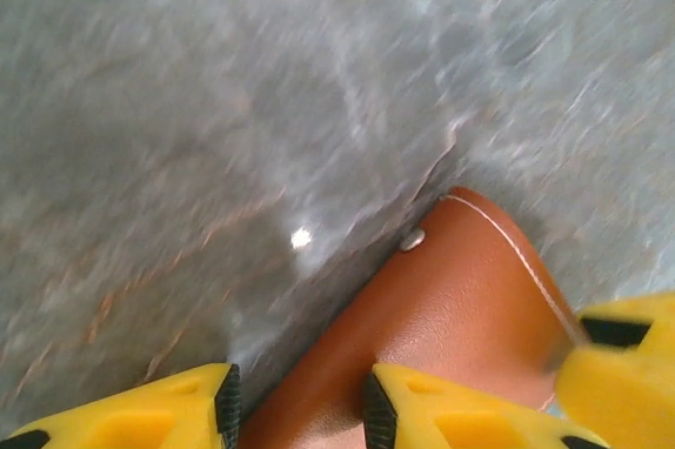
- How far forward must the end effector still travel before its fingertips draw level with the holder near [442, 306]?
- 0.010 m or so.
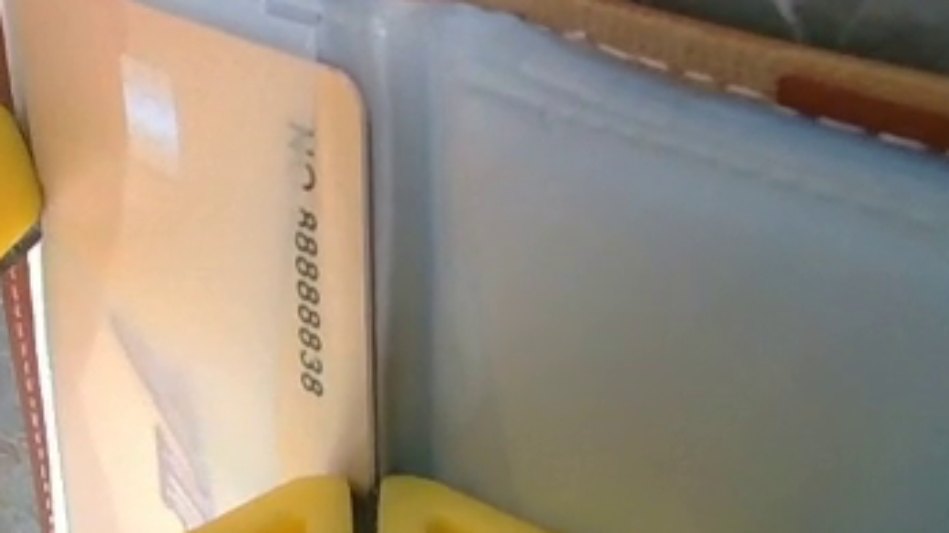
- How far forward must the end effector still travel before its fingertips draw level with the orange credit card near [198, 274]?
- 0.017 m or so.
